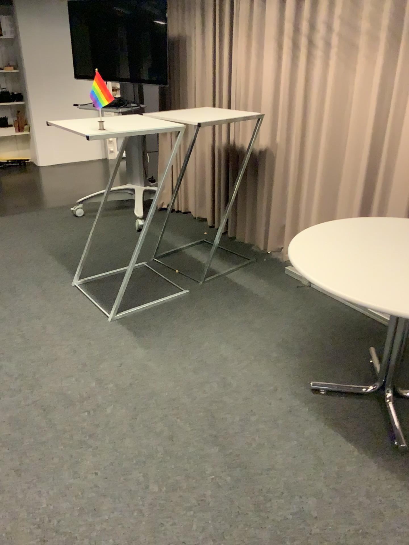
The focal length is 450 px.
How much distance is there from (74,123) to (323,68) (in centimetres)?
157

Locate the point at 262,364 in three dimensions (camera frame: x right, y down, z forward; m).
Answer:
(0.31, 0.51, 2.37)

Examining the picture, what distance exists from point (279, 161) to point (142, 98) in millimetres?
1491

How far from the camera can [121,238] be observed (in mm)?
3926

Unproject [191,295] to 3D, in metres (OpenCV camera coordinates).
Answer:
(-0.08, 0.20, 3.02)

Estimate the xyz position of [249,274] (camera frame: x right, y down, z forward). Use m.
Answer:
(0.34, 0.06, 3.32)

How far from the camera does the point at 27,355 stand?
2420 millimetres

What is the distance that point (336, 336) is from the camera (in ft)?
8.52

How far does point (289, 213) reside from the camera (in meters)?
3.34

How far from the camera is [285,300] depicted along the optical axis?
9.74ft

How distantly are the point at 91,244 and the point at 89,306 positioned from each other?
101 cm

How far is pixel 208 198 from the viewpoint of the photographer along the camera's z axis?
4.13 m

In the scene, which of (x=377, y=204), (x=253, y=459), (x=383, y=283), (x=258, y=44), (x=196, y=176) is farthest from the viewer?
(x=196, y=176)

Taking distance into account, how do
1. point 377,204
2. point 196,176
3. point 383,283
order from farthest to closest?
point 196,176 > point 377,204 > point 383,283

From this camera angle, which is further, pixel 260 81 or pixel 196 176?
pixel 196 176

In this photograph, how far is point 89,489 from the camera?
168 cm

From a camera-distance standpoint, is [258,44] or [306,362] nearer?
[306,362]

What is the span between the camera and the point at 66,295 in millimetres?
3021

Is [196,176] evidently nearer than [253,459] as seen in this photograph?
No

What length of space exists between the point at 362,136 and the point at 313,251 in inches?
48.0

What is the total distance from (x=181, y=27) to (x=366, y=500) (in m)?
3.75

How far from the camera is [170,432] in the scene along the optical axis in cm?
194

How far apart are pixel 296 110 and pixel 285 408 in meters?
1.96
